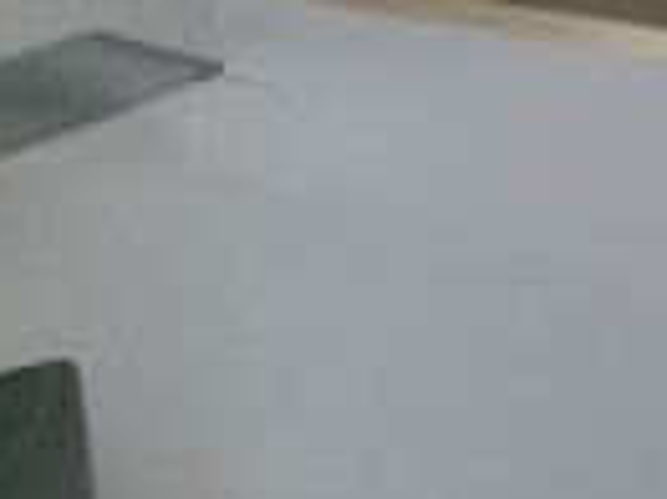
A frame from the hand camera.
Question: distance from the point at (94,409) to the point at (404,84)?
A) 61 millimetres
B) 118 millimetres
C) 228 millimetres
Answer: C)

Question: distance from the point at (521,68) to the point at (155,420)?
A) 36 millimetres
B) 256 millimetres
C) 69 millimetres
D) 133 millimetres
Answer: B)

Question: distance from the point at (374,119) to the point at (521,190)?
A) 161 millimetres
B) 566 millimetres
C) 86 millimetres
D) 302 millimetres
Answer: C)

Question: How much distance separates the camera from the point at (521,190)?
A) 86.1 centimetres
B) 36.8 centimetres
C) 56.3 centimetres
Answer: B)

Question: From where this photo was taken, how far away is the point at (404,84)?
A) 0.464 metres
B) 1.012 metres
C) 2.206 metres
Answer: A)

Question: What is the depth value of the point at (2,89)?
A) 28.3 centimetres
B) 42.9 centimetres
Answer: B)

